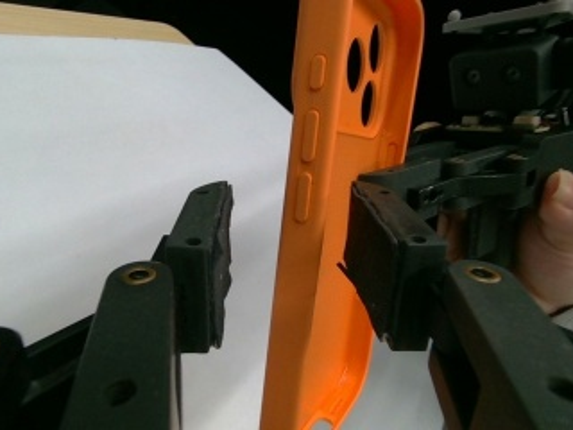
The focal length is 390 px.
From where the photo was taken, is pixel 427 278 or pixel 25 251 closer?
pixel 427 278

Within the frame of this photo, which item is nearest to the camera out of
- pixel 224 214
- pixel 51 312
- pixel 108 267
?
pixel 224 214

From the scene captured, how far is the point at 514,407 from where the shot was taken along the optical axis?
1.86 inches

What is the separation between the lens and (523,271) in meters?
0.240

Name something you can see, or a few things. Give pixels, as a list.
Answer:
- case [333,180]

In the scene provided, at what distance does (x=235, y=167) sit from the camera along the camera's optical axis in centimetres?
39.8

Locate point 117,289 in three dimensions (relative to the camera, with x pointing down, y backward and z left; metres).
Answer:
(0.014, -0.069, 0.031)

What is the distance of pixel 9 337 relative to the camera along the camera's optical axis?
0.193ft

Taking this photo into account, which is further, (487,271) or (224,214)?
(224,214)

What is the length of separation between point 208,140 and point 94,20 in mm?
261

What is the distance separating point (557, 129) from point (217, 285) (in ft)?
0.632

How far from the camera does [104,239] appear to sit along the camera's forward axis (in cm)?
25.4

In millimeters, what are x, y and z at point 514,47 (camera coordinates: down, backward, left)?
(-79, -189, -108)

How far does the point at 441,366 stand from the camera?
0.070 metres

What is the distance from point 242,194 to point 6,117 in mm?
200

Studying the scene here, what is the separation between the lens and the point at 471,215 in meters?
0.179

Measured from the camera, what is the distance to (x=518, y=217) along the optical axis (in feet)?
0.719

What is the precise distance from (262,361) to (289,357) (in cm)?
16.1
